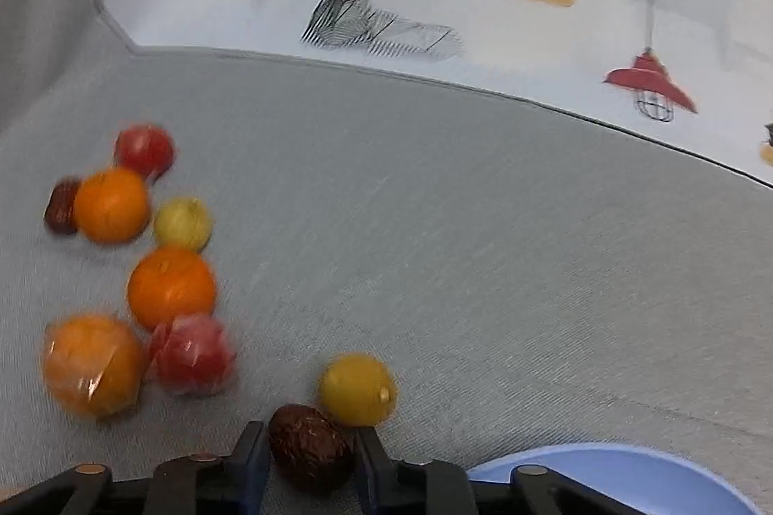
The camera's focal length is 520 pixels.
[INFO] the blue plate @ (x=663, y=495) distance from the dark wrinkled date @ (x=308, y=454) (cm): 11.9
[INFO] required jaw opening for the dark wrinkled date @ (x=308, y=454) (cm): 3.2
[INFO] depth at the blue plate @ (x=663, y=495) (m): 0.134
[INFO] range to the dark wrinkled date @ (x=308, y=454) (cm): 15.2
